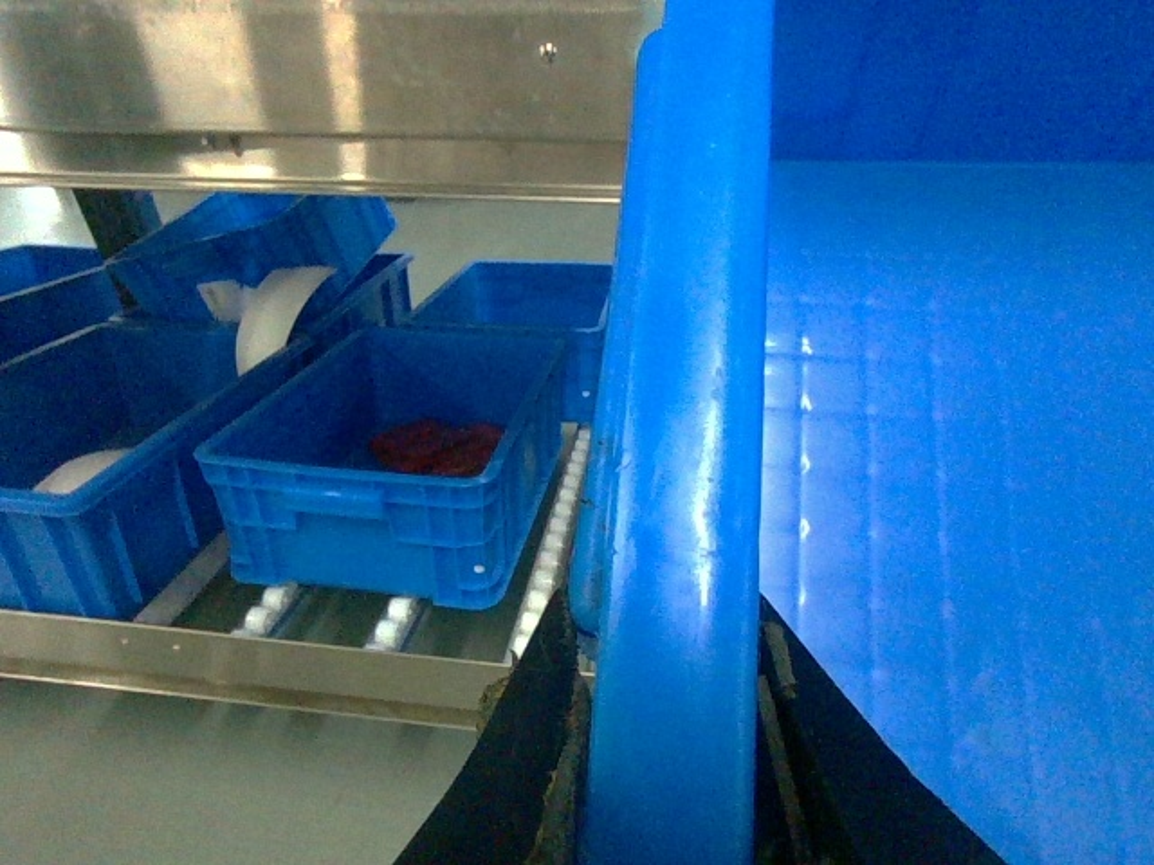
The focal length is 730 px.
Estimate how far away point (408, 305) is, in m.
1.452
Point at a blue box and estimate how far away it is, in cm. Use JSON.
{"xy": [69, 289], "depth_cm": 113.4}
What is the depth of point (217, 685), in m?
0.786
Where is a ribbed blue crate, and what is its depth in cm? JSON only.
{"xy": [238, 235], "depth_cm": 107.1}
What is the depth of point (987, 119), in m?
0.258
